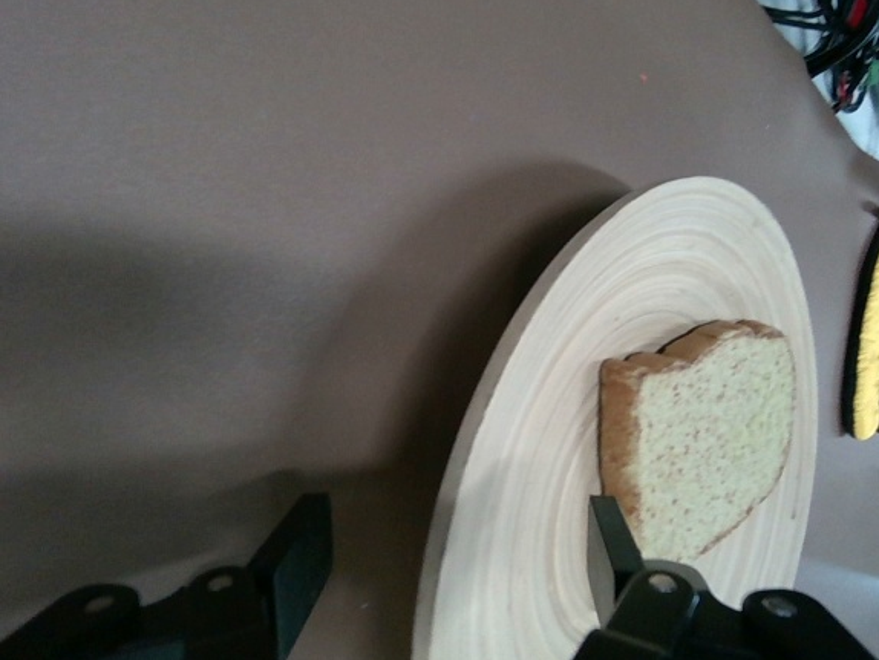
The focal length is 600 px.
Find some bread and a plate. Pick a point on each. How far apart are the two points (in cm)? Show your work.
Bread: at (696, 414), depth ~ 27.5 cm
Plate: at (685, 253), depth ~ 26.4 cm
Offset across the image ~ 7.4 cm
Depth offset = 27.5 - 26.4 = 1.1 cm
Total distance = sqrt(offset across the image**2 + depth offset**2) = sqrt(7.4**2 + 1.1**2) = 7.5 cm
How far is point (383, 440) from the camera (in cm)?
19.7
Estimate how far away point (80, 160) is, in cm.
13.2
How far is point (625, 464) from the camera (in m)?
0.251
